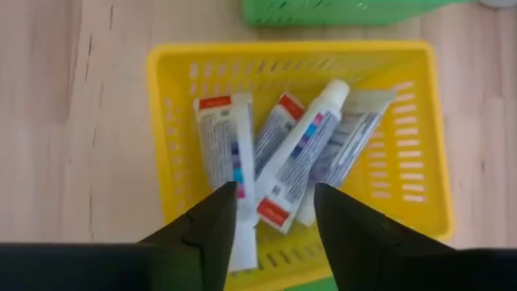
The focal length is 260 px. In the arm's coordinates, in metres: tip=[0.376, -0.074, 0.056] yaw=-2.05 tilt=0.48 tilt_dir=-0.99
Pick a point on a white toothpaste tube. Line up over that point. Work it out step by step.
White toothpaste tube: at (280, 185)
Where the gripper would land: (257, 183)
Gap right in the image ≈ 0.013 m
Gap up in the image ≈ -0.002 m
Image right, in the arm's axes = (cos(yaw), sin(yaw)) = (cos(-2.05), sin(-2.05)) = (-0.461, -0.887)
Image up, in the arm's axes = (-sin(yaw), cos(yaw)) = (0.887, -0.461)
Move = gap right × image right + gap up × image up = 0.013 × (-0.461, -0.887) + (-0.002) × (0.887, -0.461) = (-0.008, -0.011) m
New position = tip + move = (0.376, -0.074) + (-0.008, -0.011) = (0.368, -0.085) m
Distance to move = √((-0.008)² + (-0.011)²) = 0.014 m
Lined up already (within 0.02 m)? 0.014 < 0.02, so yes
